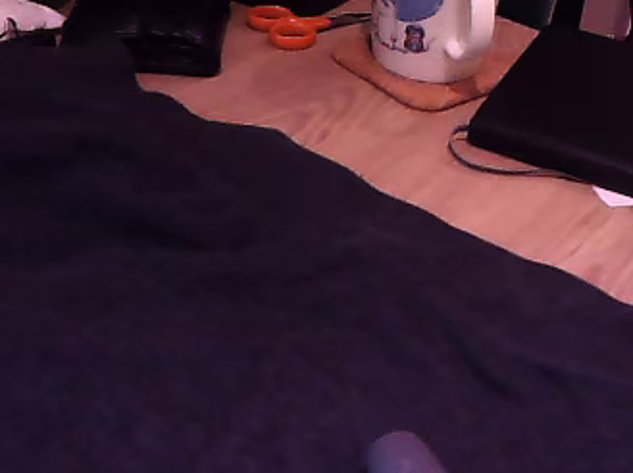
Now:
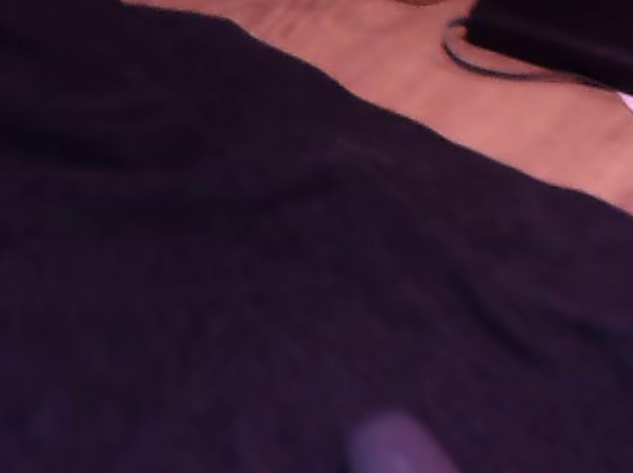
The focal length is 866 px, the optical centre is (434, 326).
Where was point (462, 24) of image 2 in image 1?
[465, 129]
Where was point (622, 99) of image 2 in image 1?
[595, 191]
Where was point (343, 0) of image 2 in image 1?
[368, 109]
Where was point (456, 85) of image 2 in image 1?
[459, 180]
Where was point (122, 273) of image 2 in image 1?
[198, 327]
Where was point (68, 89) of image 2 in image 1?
[157, 187]
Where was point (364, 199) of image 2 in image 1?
[382, 271]
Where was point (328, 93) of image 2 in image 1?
[355, 188]
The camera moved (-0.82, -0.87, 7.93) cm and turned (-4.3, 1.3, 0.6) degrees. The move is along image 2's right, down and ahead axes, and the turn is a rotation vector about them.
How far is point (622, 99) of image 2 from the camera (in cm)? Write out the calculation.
Match in image 1: (595, 191)
Lens distortion: small
With the camera's turn undone = (595, 191) rotated by (4.3, -1.3, -0.6) degrees = (575, 123)
Disparity in x = 575 - 622 = -47 px
Pixels from centre = 575 - 434 = 141 px
Depth = (focal length * move right - pixels from centre * move ahead) / disparity = (866 * (-0.82) - 141 * 7.93) / (-47) = (-710.12 - 1118.13) / (-47) = -1828.25 / (-47) = 38.9 cm
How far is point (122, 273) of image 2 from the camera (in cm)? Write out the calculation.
Match in image 1: (198, 327)
Lens distortion: small
With the camera's turn undone = (198, 327) rotated by (4.3, -1.3, -0.6) degrees = (176, 264)
Disparity in x = 176 - 122 = 54 px
Pixels from centre = 176 - 434 = -258 px
Depth = (focal length * move right - pixels from centre * move ahead) / disparity = (866 * (-0.82) - (-258) * 7.93) / 54 = (-710.12 - (-2045.94)) / 54 = 1335.82 / 54 = 24.7 cm
